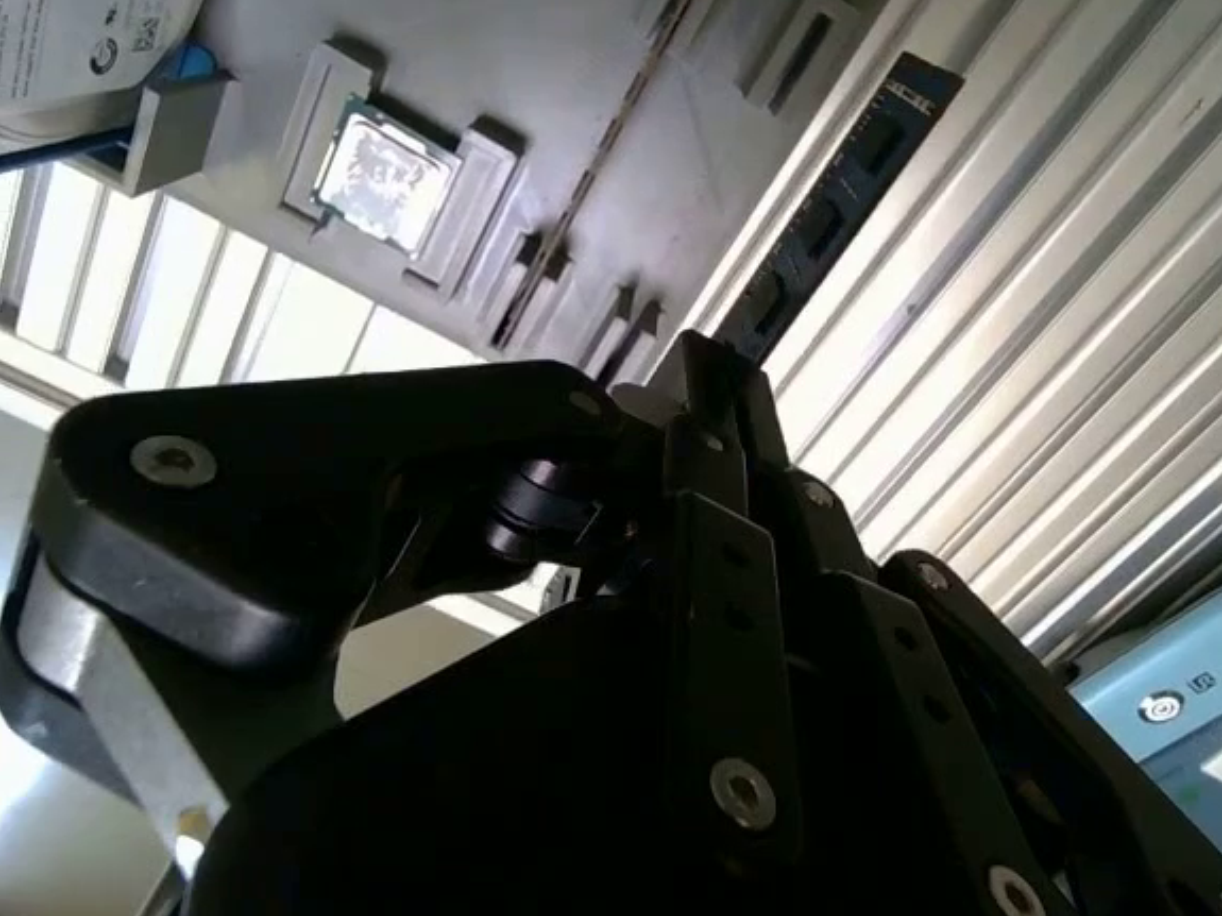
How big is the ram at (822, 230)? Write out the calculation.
Actual span ≈ 5.7 cm
Opposite edges: (740, 352), (933, 67)
Span in the image = √((933 - 740)² + (352 - 67)²) = 344 px
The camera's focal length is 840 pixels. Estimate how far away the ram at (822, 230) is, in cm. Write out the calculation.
Depth = focal length × actual span / span in the image = 840 × 5.7 / 344 = 13.9 cm
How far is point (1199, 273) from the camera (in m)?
0.282
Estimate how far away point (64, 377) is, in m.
0.315
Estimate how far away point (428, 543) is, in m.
0.097
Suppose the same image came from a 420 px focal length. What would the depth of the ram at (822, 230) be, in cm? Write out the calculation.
Depth = focal length × actual span / span in the image = 420 × 5.7 / 344 = 7.0 cm
